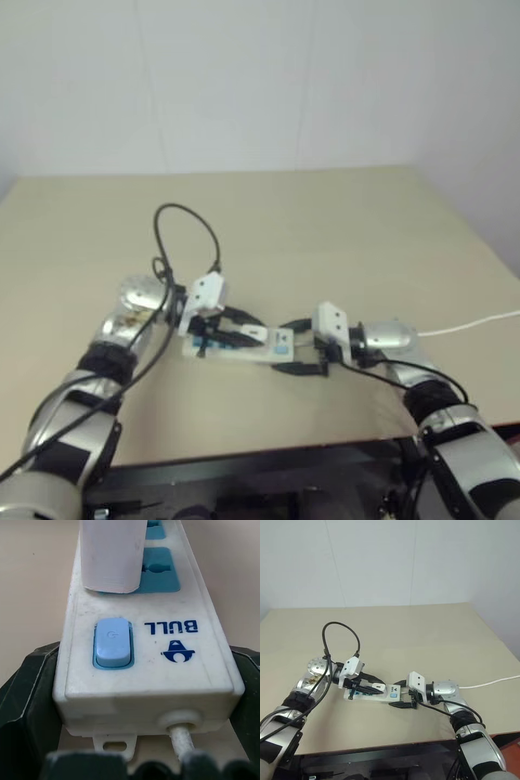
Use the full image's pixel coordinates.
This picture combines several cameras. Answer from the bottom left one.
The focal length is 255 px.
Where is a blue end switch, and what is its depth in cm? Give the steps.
Position in the image: (112, 642)
Endpoints: (93, 642), (132, 642)
Apparent size = 132 - 93 = 39 px
Actual size ≈ 1.2 cm
Depth = focal length * actual size / apparent size = 255 * 1.2 / 39 = 7.8 cm
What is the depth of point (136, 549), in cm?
8.5
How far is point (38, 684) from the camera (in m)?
0.07
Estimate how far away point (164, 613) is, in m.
0.09
